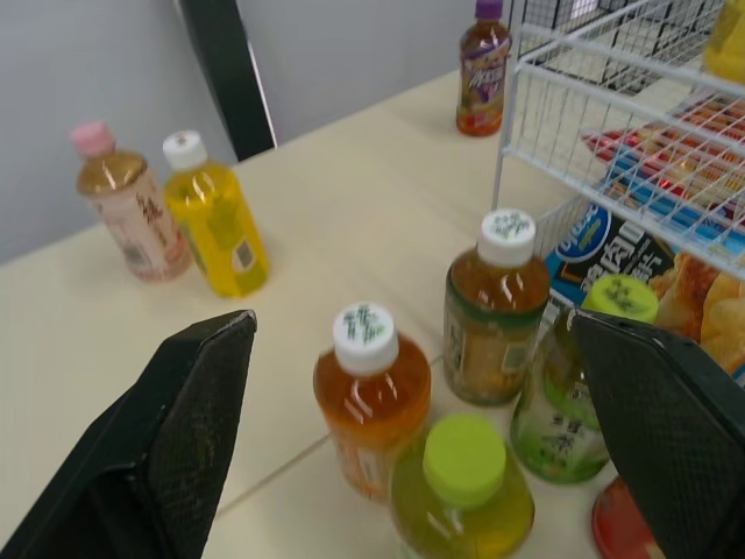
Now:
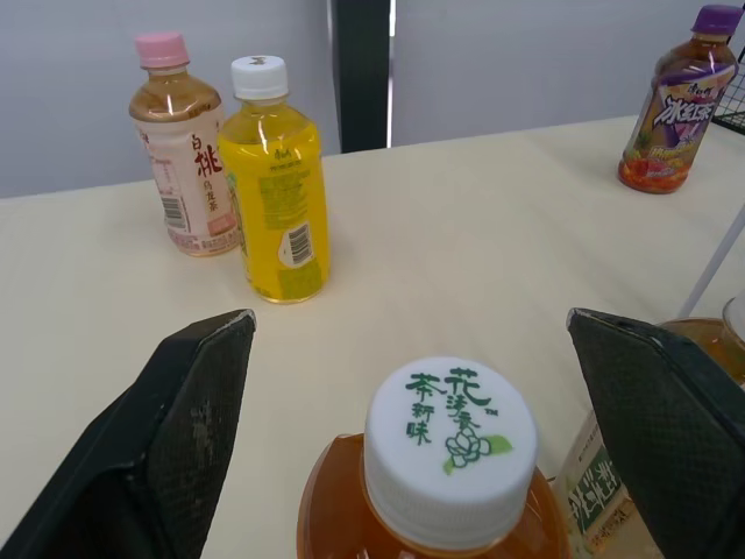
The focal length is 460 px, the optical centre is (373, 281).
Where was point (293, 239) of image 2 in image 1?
[239, 252]
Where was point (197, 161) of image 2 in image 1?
[144, 213]
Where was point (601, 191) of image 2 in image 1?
[447, 144]
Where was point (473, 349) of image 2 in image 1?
[383, 290]
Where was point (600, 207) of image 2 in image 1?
[448, 158]
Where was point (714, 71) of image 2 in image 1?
[496, 45]
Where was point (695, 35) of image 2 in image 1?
[478, 20]
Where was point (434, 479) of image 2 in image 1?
[363, 347]
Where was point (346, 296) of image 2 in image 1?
[286, 279]
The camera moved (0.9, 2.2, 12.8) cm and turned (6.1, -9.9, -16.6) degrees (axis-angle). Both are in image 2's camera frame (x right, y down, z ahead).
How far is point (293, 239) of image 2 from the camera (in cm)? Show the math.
Match in image 1: (239, 252)
Lens distortion: small
Without the rotation = (239, 252) rotated by (-6.1, 9.9, 16.6) degrees = (328, 276)
Shift in y = 276 − 239 = 37 px
Pixels from centre = 276 − 281 = -5 px
Depth = (focal length × move down − pixels from centre × move ahead) / shift = (460 × 2.2 − (-5) × 12.8) / 37 = (1012 − (-64)) / 37 = 1076 / 37 = 29.1 cm
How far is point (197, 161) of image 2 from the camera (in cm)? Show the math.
Match in image 1: (144, 213)
Lens distortion: small
Without the rotation = (144, 213) rotated by (-6.1, 9.9, 16.6) degrees = (257, 218)
Shift in x = 257 − 197 = 60 px
Pixels from centre = 257 − 373 = -116 px
Depth = (focal length × move right − pixels from centre × move ahead) / shift = (460 × 0.9 − (-116) × 12.8) / 60 = (414 − (-1484.8)) / 60 = 1898.8 / 60 = 31.6 cm
